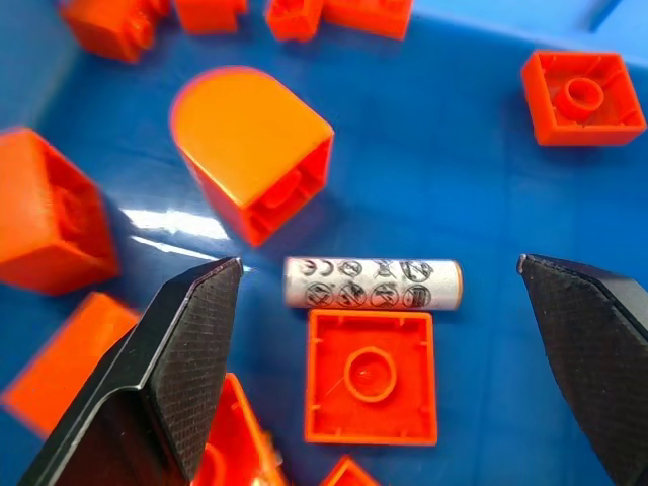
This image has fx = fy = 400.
Q: Of the blue bin located at <476, 182> and the square orange brick located at <372, 378>, which is a longer way from the camera? Tell me briefly.
A: Probably the blue bin.
Q: Find which of the rounded orange brick located at <250, 147> and the spot at <255, 267> lies farther from the camera. Answer in a sentence.
A: It's the spot at <255, 267>.
Q: Of the spot at <560, 155> and the spot at <119, 254>, which one is farther from the camera? Answer in a sentence.
A: That would be the spot at <560, 155>.
Q: which one closer to camera, the spot at <204, 32> or the spot at <229, 240>? Answer in a sentence.
A: It's the spot at <229, 240>.
Q: Does the camera see the spot at <601, 154> from a shorter distance than the spot at <31, 237>? Write 1 for yes and 0 for no.
A: 0
